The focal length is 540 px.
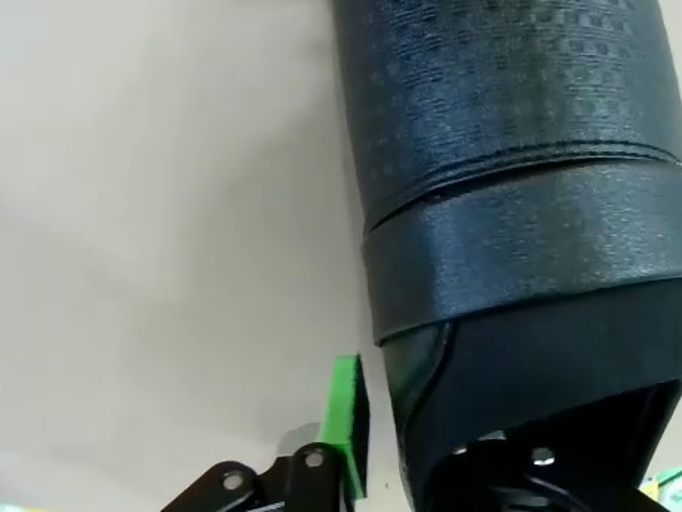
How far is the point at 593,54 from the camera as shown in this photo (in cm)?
8.6

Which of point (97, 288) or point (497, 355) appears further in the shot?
point (97, 288)

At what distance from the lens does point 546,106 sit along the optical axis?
3.39 inches

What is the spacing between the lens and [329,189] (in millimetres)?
167

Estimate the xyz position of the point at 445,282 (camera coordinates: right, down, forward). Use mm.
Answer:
(18, 5, 91)

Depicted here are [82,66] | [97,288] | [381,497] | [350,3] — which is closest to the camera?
[350,3]

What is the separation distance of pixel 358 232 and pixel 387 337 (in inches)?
2.92

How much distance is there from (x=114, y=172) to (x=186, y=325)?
6.0 cm

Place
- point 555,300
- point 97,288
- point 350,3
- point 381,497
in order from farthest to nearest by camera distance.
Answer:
point 381,497 > point 97,288 > point 350,3 > point 555,300

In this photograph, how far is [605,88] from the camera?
0.282 ft

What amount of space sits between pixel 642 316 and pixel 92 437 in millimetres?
218

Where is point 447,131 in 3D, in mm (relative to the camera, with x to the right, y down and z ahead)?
(19, -22, 93)

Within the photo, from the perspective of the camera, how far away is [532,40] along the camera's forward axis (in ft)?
0.283

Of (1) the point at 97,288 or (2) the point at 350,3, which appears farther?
(1) the point at 97,288

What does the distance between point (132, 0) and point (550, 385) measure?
0.477 feet

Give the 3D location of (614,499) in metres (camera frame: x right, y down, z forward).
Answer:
(0.049, 0.045, 0.082)

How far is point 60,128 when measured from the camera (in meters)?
0.152

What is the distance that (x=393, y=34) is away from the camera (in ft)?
0.322

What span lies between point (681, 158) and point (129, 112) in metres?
0.148

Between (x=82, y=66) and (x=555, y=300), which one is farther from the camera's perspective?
(x=82, y=66)

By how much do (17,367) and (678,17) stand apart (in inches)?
11.15

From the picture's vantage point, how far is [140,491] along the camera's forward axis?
0.749 ft

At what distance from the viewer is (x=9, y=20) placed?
0.440 feet
